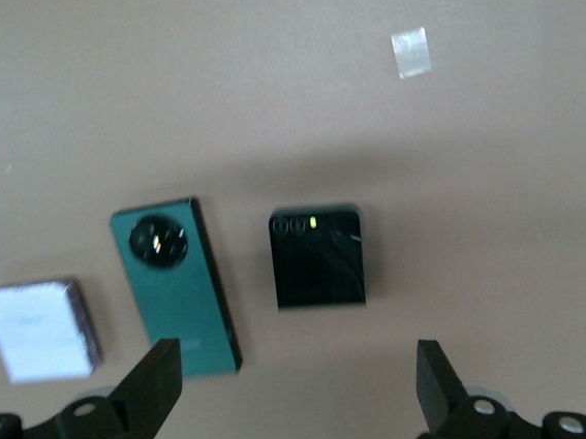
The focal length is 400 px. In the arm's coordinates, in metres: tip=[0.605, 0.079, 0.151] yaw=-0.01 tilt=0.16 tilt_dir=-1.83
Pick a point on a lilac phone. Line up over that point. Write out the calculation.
Lilac phone: at (43, 330)
Going straight down, the gripper lands at: (318, 232)
Gap right in the picture: about -0.235 m
Gap up in the picture: about -0.085 m
Picture right, in the arm's axes = (cos(yaw), sin(yaw)) = (cos(-0.01), sin(-0.01)) = (1.000, -0.010)
Picture up, in the arm's axes = (-sin(yaw), cos(yaw)) = (0.010, 1.000)
Move = gap right * picture right + gap up * picture up = -0.235 * (1.000, -0.010) + (-0.085) * (0.010, 1.000) = (-0.236, -0.083) m
New position = tip + move = (0.605, 0.079) + (-0.236, -0.083) = (0.369, -0.004) m
Distance to move = sqrt((-0.236)^2 + (-0.083)^2) = 0.250 m
Lined up already (within 0.02 m)? 0.250 >= 0.02, so no
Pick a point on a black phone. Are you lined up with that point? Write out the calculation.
Black phone: at (316, 256)
Going straight down, the gripper lands at: (318, 232)
Gap right in the picture: about -0.002 m
Gap up in the picture: about -0.020 m
Picture right, in the arm's axes = (cos(yaw), sin(yaw)) = (cos(-0.01), sin(-0.01)) = (1.000, -0.010)
Picture up, in the arm's axes = (-sin(yaw), cos(yaw)) = (0.010, 1.000)
Move = gap right * picture right + gap up * picture up = -0.002 * (1.000, -0.010) + (-0.020) * (0.010, 1.000) = (-0.002, -0.020) m
New position = tip + move = (0.605, 0.079) + (-0.002, -0.020) = (0.603, 0.059) m
Distance to move = sqrt((-0.002)^2 + (-0.020)^2) = 0.02010 m
Lined up (within 0.02 m)? 0.02010 >= 0.02, so no
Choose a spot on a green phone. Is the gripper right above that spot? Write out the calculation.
Green phone: at (185, 296)
Going straight down, the gripper lands at: (318, 232)
Gap right in the picture: about -0.111 m
Gap up in the picture: about -0.057 m
Picture right, in the arm's axes = (cos(yaw), sin(yaw)) = (cos(-0.01), sin(-0.01)) = (1.000, -0.010)
Picture up, in the arm's axes = (-sin(yaw), cos(yaw)) = (0.010, 1.000)
Move = gap right * picture right + gap up * picture up = -0.111 * (1.000, -0.010) + (-0.057) * (0.010, 1.000) = (-0.112, -0.056) m
New position = tip + move = (0.605, 0.079) + (-0.112, -0.056) = (0.493, 0.023) m
Distance to move = sqrt((-0.112)^2 + (-0.056)^2) = 0.125 m
Lined up (within 0.02 m)? 0.125 >= 0.02, so no
